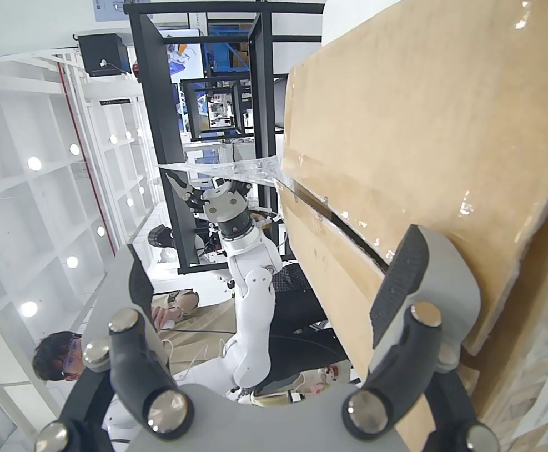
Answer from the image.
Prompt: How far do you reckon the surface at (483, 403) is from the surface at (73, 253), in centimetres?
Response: 551.9cm

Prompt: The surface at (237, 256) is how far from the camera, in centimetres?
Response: 51.4cm

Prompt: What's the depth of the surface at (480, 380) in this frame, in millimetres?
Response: 93mm

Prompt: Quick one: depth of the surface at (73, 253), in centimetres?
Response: 439.9cm

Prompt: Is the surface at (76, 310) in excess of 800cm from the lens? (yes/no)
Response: no

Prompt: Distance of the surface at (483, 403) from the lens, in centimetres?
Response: 9.1cm

